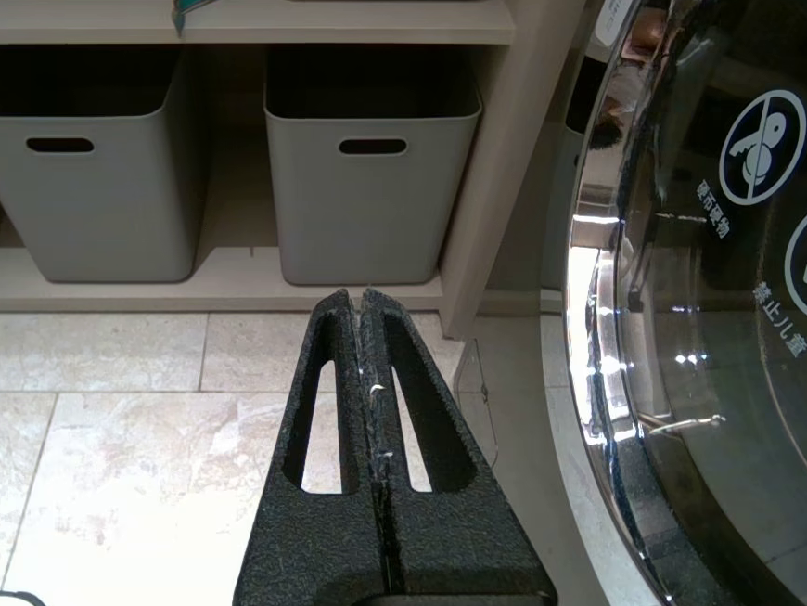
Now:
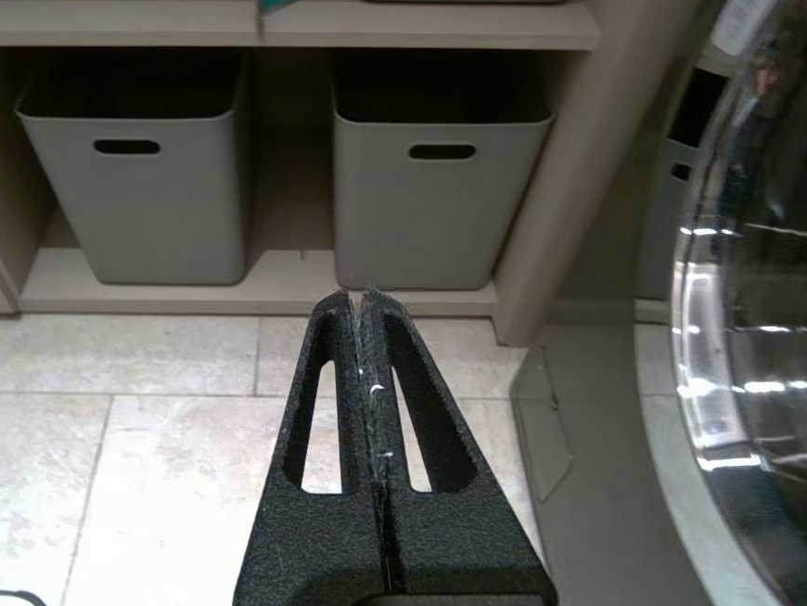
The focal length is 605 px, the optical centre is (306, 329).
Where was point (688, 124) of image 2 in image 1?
[579, 113]
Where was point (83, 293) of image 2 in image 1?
[31, 292]
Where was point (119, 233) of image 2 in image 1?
[61, 231]
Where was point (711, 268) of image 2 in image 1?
[609, 254]
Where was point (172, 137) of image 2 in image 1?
[106, 135]
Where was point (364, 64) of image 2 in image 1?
[307, 62]
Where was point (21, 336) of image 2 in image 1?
out of view
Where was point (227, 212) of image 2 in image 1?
[167, 210]
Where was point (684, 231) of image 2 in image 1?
[577, 220]
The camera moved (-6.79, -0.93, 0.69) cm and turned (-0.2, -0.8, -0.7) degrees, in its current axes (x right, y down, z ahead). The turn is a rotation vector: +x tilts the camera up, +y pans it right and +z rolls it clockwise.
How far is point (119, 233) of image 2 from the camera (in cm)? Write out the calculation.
In image 1: (61, 231)
Lens distortion: small
Without the rotation = (61, 231) rotated by (0.2, 0.8, 0.7) degrees = (72, 226)
Shift in x = 72 - 119 = -47 px
Pixels from centre = 72 - 306 = -234 px
Depth = (focal length × move right - pixels from centre × move ahead) / shift = (605 × (-6.79) - (-234) × 0.69) / (-47) = (-4107.95 - (-161.46)) / (-47) = -3946.49 / (-47) = 84.0 cm
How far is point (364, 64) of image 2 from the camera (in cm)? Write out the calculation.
In image 1: (307, 62)
Lens distortion: small
Without the rotation = (307, 62) rotated by (0.2, 0.8, 0.7) degrees = (319, 60)
Shift in x = 319 - 364 = -45 px
Pixels from centre = 319 - 306 = 13 px
Depth = (focal length × move right - pixels from centre × move ahead) / shift = (605 × (-6.79) - 13 × 0.69) / (-45) = (-4107.95 - 8.97) / (-45) = -4116.92 / (-45) = 91.5 cm
